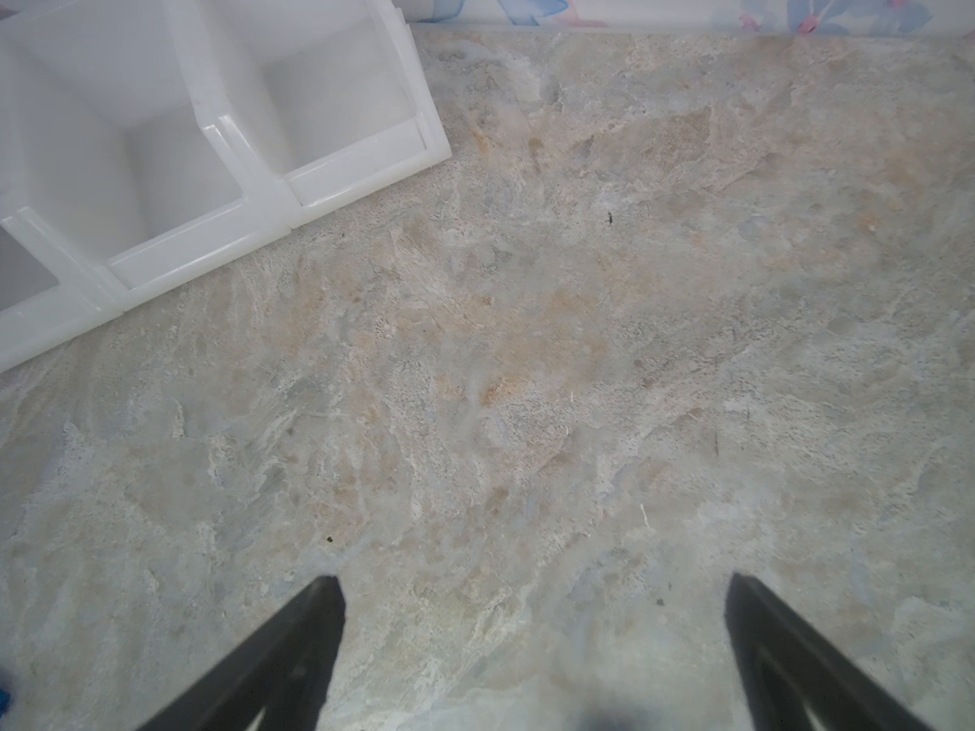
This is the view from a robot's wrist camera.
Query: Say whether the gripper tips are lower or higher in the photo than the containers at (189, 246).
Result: lower
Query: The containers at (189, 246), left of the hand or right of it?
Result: left
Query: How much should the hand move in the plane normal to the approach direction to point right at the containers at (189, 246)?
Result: 25.1 centimetres to the left / 2.9 centimetres up
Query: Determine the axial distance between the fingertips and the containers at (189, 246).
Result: 22.8 centimetres
